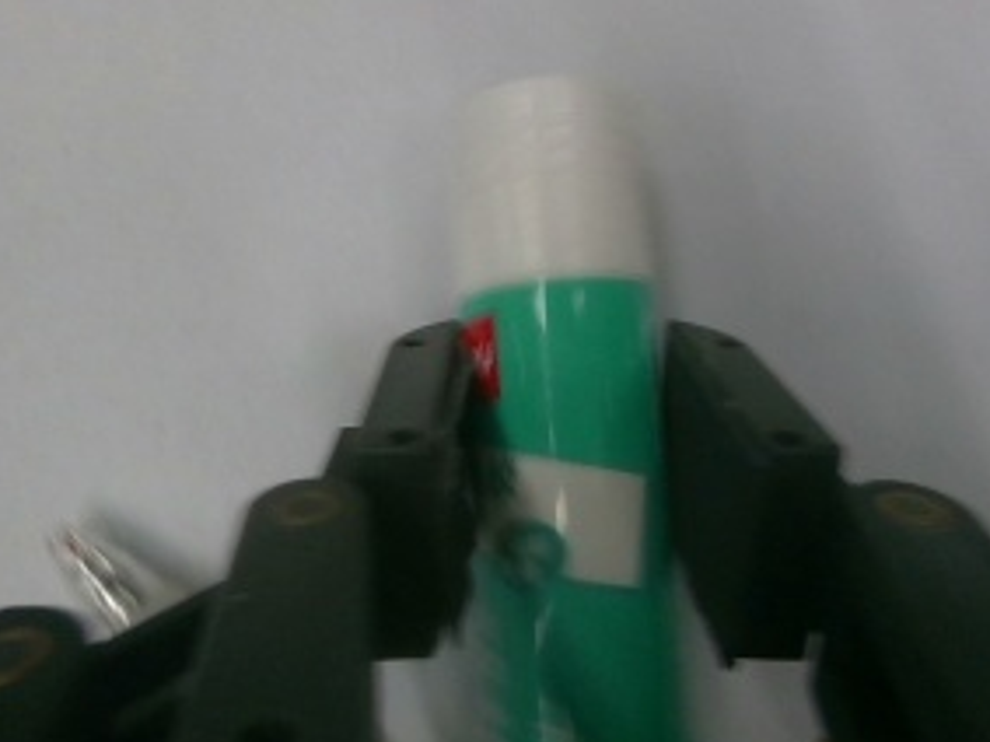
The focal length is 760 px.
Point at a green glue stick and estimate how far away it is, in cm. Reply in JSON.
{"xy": [571, 631], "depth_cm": 7.8}
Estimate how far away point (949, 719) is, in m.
0.049
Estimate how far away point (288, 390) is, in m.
0.111
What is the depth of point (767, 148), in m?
0.118
